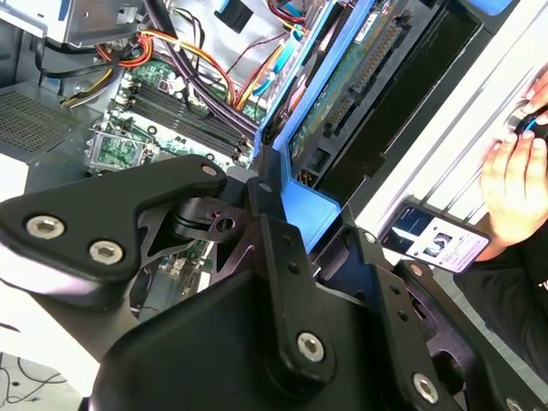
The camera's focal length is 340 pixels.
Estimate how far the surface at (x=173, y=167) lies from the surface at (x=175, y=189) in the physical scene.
0.4 inches
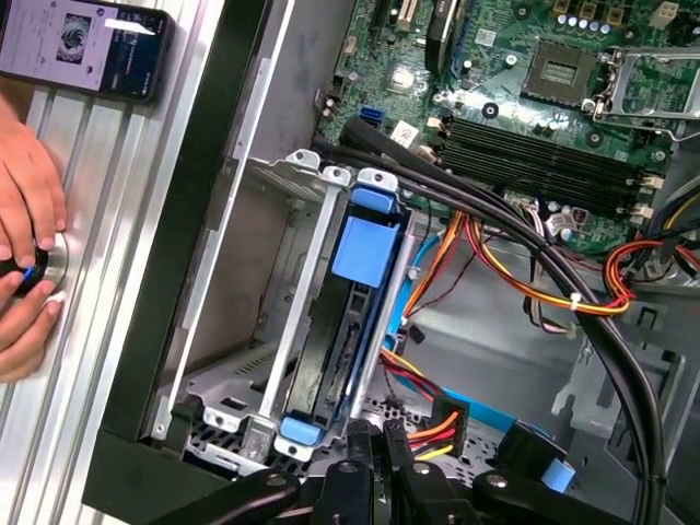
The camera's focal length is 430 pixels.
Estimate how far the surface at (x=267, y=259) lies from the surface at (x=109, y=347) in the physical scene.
6.9 inches
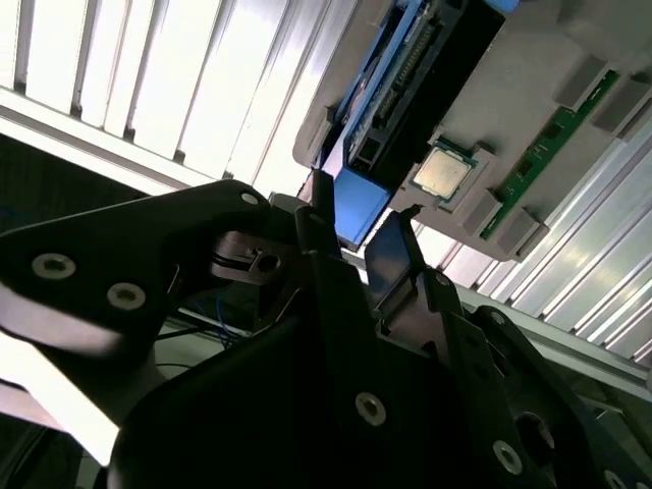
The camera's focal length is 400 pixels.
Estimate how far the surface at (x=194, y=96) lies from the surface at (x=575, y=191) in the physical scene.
11.8 inches
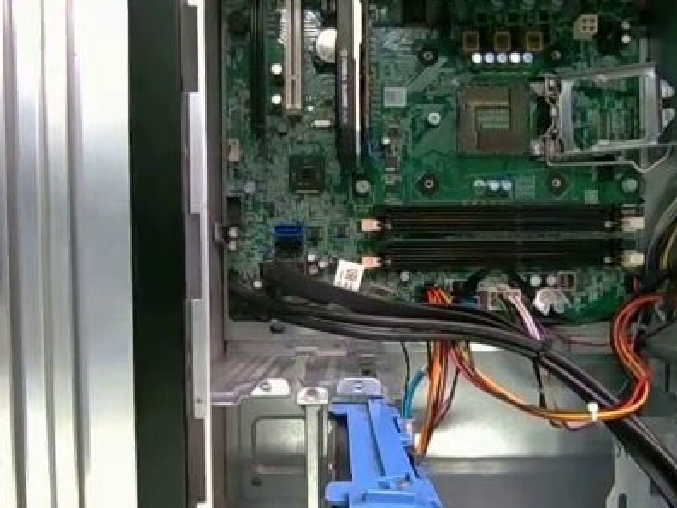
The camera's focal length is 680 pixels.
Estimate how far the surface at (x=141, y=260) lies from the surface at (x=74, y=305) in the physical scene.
7.9 inches
